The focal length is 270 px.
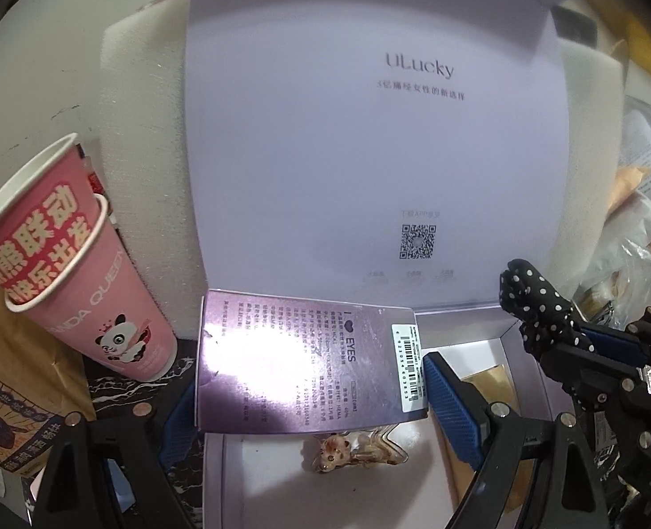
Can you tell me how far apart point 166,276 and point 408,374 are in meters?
0.151

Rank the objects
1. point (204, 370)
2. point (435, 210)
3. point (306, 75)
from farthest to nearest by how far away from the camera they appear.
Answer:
1. point (435, 210)
2. point (306, 75)
3. point (204, 370)

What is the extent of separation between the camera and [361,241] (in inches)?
5.21

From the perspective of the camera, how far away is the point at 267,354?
86 mm

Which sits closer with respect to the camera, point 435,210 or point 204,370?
point 204,370

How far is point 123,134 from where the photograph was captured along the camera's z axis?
4.10 inches

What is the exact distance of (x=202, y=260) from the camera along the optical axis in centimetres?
13.4

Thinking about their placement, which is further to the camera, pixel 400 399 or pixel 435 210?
pixel 435 210

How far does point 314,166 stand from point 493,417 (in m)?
0.120

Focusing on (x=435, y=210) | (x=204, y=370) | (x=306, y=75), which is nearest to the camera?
(x=204, y=370)

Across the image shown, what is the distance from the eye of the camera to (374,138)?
0.368 feet

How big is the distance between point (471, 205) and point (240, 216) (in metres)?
0.118

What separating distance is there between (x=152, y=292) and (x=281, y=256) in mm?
105

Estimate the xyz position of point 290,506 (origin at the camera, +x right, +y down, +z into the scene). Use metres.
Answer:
(-0.021, 0.151, 0.120)

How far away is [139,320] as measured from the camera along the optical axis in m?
0.138

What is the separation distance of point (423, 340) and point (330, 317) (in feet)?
0.360

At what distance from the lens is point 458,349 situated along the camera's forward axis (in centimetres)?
19.2

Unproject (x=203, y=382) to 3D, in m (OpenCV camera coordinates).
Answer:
(-0.039, 0.037, 0.074)

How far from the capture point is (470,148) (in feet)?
0.373

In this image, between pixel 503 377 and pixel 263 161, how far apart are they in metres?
0.188

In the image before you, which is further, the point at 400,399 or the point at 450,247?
the point at 450,247

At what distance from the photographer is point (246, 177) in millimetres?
117

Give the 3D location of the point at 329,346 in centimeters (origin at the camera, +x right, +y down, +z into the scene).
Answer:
(0.2, 3.0, 9.6)
